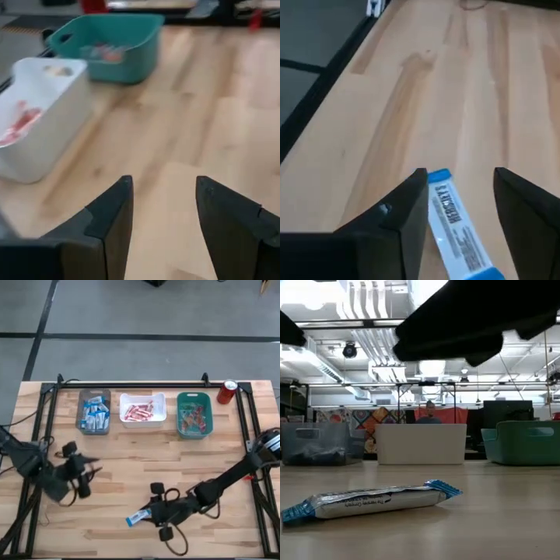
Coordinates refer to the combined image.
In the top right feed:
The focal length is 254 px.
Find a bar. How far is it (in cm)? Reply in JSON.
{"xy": [456, 232], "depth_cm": 17.4}
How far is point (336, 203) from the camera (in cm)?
18.8
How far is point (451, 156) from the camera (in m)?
0.22
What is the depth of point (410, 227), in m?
0.06
